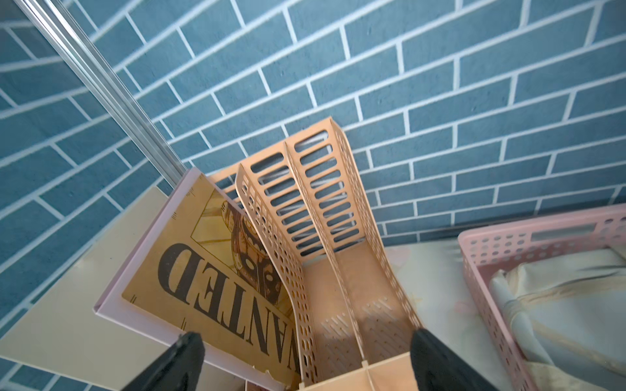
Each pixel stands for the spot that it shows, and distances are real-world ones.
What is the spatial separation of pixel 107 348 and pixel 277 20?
0.391 meters

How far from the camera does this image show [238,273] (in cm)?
29.6

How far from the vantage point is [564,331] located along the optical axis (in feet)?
0.898

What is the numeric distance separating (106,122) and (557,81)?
646 mm

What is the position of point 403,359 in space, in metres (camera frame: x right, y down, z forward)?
(0.113, 0.162, 0.254)

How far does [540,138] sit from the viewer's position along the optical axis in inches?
12.29

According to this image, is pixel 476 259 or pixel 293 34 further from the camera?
pixel 476 259

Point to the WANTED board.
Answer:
(216, 304)

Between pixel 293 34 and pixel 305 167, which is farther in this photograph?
pixel 305 167

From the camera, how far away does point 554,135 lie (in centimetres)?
30.7

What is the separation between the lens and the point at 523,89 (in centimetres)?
28.0

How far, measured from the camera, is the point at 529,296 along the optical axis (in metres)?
0.300

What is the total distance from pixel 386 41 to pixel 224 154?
0.960 feet

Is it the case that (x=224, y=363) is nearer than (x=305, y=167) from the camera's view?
Yes

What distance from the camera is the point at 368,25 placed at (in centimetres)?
25.8

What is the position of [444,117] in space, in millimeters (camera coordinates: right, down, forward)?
(196, -122, 309)

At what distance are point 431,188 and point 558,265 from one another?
18.9 centimetres

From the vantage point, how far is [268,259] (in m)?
0.388
